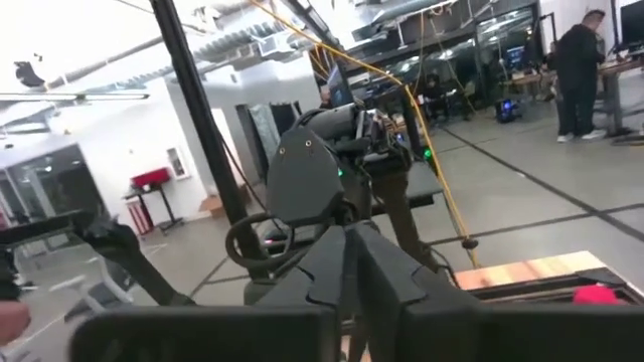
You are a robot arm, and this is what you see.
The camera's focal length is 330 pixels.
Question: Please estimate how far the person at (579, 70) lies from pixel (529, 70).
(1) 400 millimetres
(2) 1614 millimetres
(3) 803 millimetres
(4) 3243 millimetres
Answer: (2) 1614 millimetres

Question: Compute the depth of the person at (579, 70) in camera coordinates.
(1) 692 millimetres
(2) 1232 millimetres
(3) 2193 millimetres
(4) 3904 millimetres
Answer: (4) 3904 millimetres

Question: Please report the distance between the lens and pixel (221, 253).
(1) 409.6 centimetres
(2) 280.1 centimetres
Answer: (1) 409.6 centimetres

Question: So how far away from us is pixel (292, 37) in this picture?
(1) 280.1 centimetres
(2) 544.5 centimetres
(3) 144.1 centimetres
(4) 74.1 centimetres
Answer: (2) 544.5 centimetres

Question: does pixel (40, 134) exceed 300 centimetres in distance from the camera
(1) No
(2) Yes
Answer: (2) Yes

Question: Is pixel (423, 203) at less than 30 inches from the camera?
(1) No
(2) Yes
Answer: (1) No

